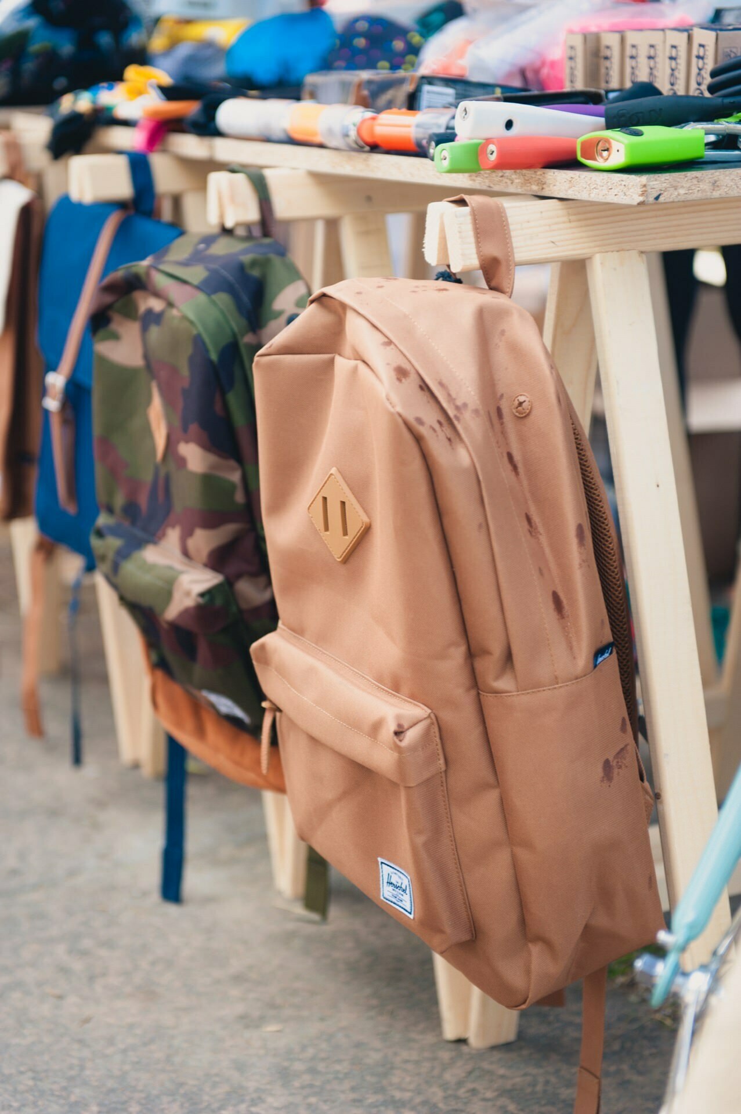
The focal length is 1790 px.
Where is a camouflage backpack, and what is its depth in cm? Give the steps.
Pixel: (190, 479)
Endpoints: (181, 238), (212, 765)
Span in the image = √((212 − 181)² + (765 − 238)²) = 528 px
Physical span ≈ 43.0 cm
Depth = focal length × physical span ÷ span in the image = 1790 × 43.0 ÷ 528 = 145.8 cm
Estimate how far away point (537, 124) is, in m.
1.219
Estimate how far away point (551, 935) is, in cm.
119.7
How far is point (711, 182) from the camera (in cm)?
117.9
